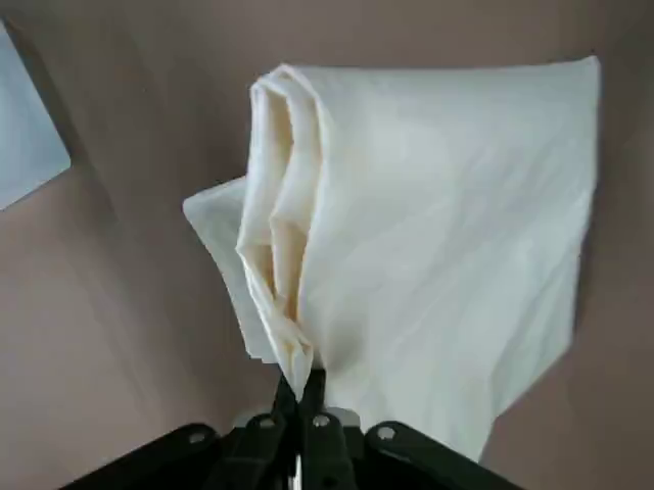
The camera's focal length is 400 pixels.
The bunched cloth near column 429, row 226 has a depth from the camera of 19 centimeters.
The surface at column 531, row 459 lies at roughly 44 centimeters from the camera.
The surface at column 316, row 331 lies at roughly 15 centimeters from the camera.
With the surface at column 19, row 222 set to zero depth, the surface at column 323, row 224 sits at -48 centimeters.
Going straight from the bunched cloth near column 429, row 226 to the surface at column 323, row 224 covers 7 centimeters.
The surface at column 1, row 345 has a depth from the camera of 76 centimeters.
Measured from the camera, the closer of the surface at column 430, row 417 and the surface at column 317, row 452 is the surface at column 317, row 452.
